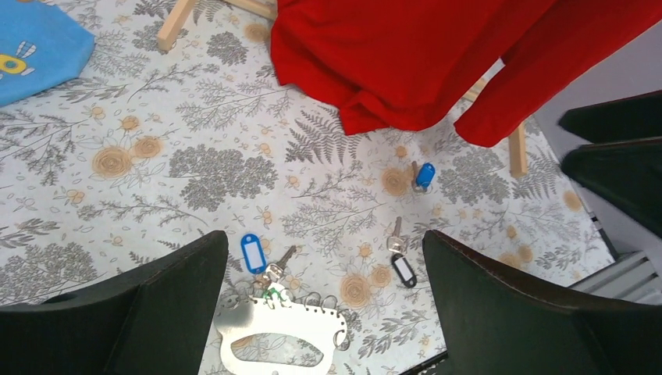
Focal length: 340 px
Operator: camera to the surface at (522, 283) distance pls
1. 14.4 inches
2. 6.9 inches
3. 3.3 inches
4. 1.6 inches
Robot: 3
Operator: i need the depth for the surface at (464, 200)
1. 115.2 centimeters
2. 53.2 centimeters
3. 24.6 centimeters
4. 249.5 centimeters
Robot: 2
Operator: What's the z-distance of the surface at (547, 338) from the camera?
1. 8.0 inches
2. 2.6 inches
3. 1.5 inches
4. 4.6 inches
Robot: 2
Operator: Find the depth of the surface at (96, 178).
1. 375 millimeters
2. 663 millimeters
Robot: 1
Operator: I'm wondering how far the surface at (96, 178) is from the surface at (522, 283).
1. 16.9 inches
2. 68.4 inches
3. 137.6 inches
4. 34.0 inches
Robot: 1
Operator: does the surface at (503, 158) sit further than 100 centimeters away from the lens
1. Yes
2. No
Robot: 2
